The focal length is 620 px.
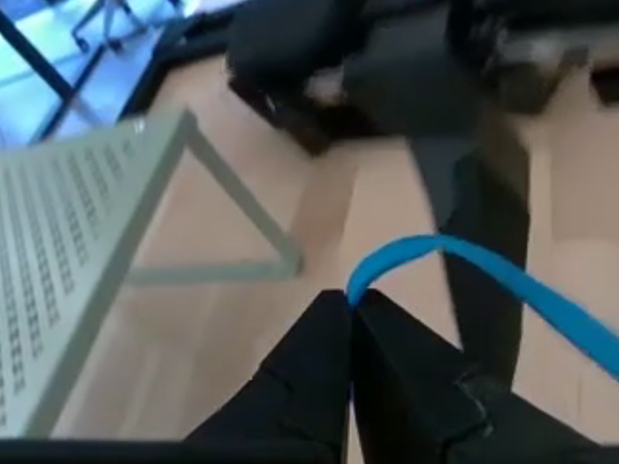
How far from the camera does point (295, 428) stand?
6.1 cm

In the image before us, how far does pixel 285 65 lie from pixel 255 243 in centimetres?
33.2

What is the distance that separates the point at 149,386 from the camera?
44.0 cm

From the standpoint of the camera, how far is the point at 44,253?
31.7cm

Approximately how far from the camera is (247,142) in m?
0.574

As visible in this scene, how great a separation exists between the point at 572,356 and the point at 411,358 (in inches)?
10.85

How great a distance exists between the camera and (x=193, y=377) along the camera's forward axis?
1.400 feet

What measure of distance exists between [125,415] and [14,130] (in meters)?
2.945

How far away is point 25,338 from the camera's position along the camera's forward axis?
0.279 m

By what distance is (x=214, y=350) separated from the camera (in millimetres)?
434

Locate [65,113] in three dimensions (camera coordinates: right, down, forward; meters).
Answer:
(-1.137, -0.551, 2.817)

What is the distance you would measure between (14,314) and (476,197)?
0.813ft

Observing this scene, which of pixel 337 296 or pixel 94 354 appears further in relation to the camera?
pixel 94 354

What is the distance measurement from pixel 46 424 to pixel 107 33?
3.216 metres

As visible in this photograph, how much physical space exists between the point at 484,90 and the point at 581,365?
0.723ft

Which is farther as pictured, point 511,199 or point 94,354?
point 94,354

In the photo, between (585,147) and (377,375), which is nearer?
(377,375)

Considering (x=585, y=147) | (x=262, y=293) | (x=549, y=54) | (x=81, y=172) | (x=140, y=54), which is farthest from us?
(x=140, y=54)

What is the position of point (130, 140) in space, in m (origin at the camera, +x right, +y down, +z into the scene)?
(-0.102, -0.052, 0.348)

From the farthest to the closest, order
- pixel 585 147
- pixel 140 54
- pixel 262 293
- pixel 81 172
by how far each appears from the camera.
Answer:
pixel 140 54 > pixel 262 293 > pixel 585 147 > pixel 81 172

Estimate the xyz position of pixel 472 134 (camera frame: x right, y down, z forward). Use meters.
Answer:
(0.036, -0.021, 0.137)

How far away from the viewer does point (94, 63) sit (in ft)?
9.944

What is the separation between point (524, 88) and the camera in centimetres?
42.5
